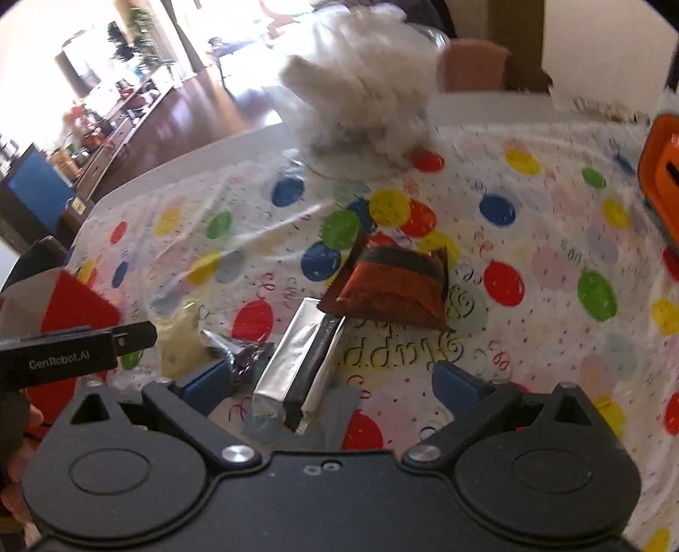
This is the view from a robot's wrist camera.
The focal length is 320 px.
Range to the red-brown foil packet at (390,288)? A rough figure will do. 23 cm
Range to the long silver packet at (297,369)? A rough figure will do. 23 cm
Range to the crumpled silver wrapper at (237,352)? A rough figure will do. 26 cm
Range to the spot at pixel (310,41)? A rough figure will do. 23 cm
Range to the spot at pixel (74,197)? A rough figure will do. 169 cm
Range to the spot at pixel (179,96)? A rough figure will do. 312 cm
